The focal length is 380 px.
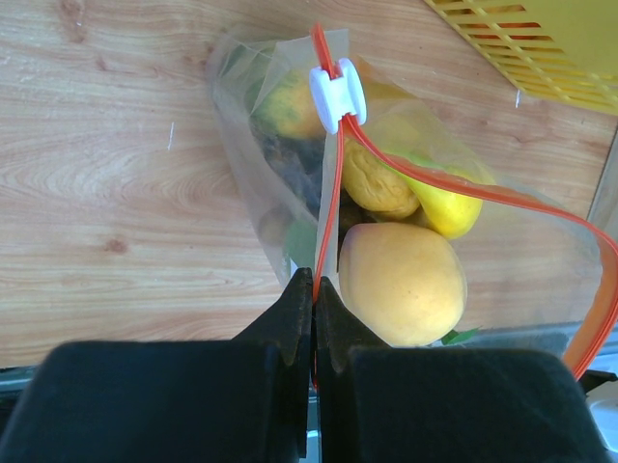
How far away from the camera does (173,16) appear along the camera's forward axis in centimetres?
27.2

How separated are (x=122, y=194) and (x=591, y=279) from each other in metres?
0.624

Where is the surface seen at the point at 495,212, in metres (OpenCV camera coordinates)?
(0.212, -0.026, 0.440)

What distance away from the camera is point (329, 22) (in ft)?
1.007

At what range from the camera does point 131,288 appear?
33.4 cm

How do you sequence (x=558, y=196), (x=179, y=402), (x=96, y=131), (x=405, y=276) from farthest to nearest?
(x=558, y=196), (x=96, y=131), (x=405, y=276), (x=179, y=402)

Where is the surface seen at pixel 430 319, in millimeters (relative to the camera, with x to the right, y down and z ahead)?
(63, 46, 205)

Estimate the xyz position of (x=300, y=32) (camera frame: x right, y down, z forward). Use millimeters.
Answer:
(-12, -164, 303)

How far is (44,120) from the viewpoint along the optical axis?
0.883 ft

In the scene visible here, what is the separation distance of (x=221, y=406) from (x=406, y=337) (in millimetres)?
191

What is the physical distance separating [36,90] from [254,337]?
0.283 m

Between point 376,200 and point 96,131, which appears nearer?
point 376,200

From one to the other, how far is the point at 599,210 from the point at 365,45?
1.260 feet

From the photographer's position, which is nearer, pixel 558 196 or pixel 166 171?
pixel 166 171

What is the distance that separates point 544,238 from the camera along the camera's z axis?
19.07 inches

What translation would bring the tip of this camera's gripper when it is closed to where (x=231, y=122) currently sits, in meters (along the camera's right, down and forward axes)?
(-0.061, -0.102, 0.130)

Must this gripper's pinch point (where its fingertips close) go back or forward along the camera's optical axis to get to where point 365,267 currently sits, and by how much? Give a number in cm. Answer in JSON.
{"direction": "forward", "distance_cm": 6.2}

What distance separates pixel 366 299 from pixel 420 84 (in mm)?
238

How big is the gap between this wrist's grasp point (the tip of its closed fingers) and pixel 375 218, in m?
0.096

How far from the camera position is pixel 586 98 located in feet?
1.011

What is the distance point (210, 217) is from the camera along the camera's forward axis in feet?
1.097

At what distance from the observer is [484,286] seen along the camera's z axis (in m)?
0.481

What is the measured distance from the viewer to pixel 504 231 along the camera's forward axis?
1.496ft

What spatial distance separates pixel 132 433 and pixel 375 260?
0.188 meters

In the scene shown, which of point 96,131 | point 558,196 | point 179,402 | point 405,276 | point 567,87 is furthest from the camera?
point 558,196

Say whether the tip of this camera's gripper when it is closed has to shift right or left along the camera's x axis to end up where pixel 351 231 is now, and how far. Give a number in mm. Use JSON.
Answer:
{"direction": "right", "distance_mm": 23}
